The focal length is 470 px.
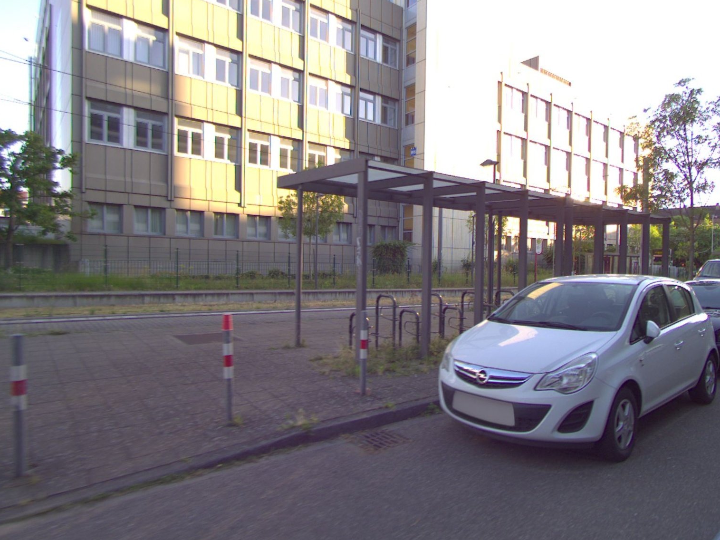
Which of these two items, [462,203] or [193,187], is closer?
[462,203]

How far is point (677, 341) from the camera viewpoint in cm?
445

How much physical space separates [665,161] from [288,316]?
45.9 ft

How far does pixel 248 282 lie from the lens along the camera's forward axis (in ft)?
75.2

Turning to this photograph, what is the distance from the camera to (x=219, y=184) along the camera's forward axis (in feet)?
97.1

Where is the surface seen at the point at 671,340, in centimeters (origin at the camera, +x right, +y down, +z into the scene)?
(297, 64, 438)

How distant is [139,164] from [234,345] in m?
23.2

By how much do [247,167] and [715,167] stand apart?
24979mm

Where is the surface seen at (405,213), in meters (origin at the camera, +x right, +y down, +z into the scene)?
(3.77, -4.45, 38.76)

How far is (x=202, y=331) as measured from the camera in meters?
8.32

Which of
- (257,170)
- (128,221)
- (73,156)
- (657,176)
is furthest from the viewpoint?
(257,170)

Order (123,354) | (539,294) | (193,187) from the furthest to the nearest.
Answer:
(193,187) → (123,354) → (539,294)

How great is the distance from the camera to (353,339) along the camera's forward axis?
800cm

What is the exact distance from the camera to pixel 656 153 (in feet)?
45.8

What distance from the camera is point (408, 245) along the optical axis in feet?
124

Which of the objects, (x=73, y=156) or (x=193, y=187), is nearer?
(x=73, y=156)

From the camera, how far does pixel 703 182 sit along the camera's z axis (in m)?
14.7

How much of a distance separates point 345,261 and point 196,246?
35.6 feet

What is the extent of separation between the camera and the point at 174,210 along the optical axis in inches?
1100

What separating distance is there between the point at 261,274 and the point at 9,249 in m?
11.4

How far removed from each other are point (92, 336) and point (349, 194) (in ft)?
15.9

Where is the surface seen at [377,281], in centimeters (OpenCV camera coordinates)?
(104, 64, 2732)

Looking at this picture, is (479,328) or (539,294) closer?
(479,328)
